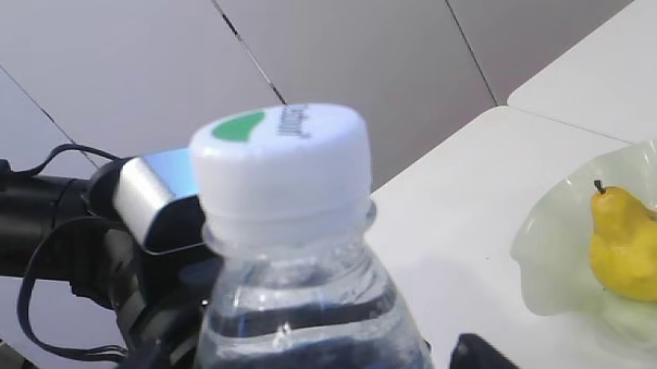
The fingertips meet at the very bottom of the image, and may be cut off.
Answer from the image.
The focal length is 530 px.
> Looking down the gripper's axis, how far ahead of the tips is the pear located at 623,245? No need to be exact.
Approximately 26 cm.
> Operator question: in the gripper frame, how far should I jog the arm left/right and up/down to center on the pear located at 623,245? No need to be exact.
Right by 24 cm and down by 10 cm.
